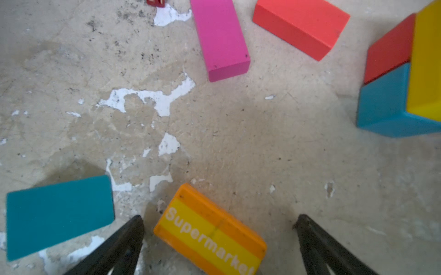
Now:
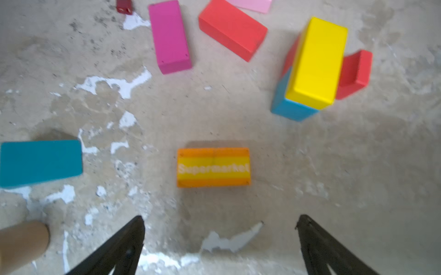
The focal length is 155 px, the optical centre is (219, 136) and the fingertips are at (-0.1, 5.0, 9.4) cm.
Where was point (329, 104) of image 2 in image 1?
out of view
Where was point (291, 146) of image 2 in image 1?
[389, 173]
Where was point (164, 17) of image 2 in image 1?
[211, 7]
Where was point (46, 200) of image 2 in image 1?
[70, 258]
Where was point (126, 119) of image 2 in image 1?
[166, 143]
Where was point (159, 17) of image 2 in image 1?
[205, 9]
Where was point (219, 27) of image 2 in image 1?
[285, 15]
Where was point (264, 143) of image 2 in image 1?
[351, 169]
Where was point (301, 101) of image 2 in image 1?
[433, 116]
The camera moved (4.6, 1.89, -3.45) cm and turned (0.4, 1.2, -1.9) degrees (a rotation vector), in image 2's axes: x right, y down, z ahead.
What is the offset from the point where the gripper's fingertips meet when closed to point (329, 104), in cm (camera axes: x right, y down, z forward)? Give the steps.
Same point in image 1: out of view, so can't triangulate
Depth by eye ≈ 10.5 cm
Right of the camera = (x - centre x) * depth / focal length = (329 - 219) * 10.5 / 155 = 7.5 cm
Down from the camera = (y - centre y) * depth / focal length = (104 - 136) * 10.5 / 155 = -2.2 cm
Offset = (right, down, depth) - fingertips = (7.5, -2.2, 10.5) - (-0.1, 5.0, 9.4) = (7.6, -7.2, 1.1) cm
Between the fingers? no
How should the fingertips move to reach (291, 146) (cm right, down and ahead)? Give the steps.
Same point in image 1: (389, 173)
Lens distortion: small
With the camera's turn undone = (389, 173) rotated by (-0.4, -1.2, 1.9) degrees = (381, 179)
Parallax in x = 381 - 291 = 90 px
Pixels from centre = 381 - 219 = 162 px
Depth = (focal length * move right - pixels from centre * move ahead) / parallax = (155 * 4.6 - 162 * (-3.45)) / 90 = (713 - (-558.9)) / 90 = 1271.9 / 90 = 14.1 cm
Right of the camera = (x - centre x) * depth / focal length = (291 - 219) * 14.1 / 155 = 6.5 cm
Down from the camera = (y - centre y) * depth / focal length = (146 - 136) * 14.1 / 155 = 0.9 cm
Offset = (right, down, depth) - fingertips = (6.5, 0.9, 14.1) - (-0.1, 5.0, 9.4) = (6.6, -4.1, 4.7) cm
Between the fingers? no
